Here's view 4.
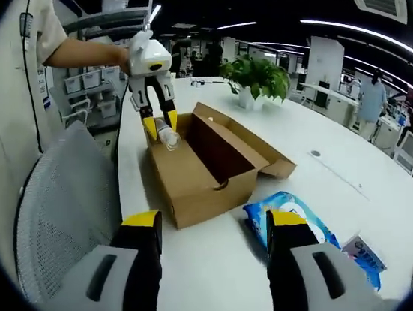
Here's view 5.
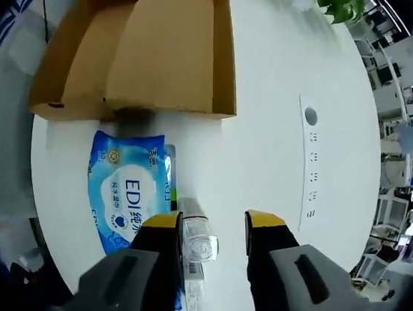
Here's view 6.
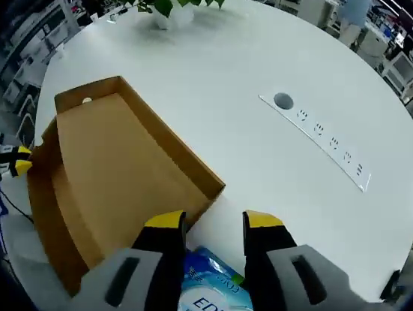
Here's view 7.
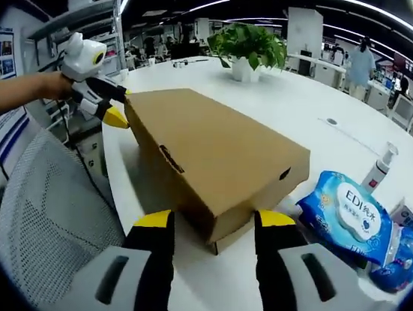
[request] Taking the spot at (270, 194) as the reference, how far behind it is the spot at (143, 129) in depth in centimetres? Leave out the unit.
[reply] 6
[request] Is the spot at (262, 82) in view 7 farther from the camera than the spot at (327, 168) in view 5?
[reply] Yes
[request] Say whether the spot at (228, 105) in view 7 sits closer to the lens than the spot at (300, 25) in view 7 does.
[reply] Yes
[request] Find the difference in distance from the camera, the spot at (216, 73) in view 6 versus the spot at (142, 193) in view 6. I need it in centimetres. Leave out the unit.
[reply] 11
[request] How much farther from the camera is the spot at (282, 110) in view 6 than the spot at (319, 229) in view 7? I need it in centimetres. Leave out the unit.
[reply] 11
